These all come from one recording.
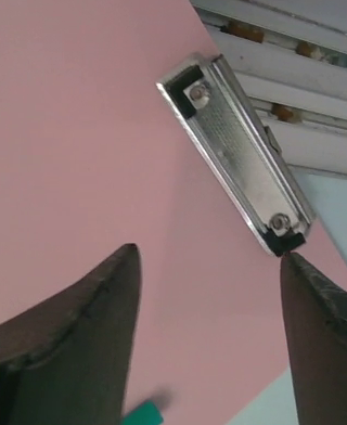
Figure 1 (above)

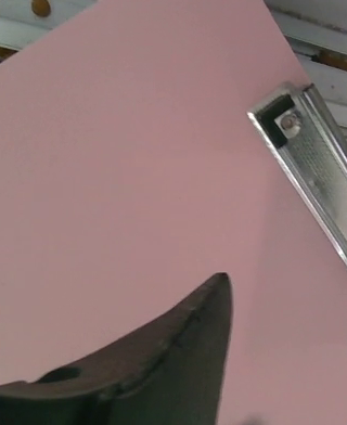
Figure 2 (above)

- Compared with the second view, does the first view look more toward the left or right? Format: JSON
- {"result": "right"}
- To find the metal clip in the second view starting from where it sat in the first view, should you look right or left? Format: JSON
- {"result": "right"}
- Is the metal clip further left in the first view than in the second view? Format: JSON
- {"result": "yes"}
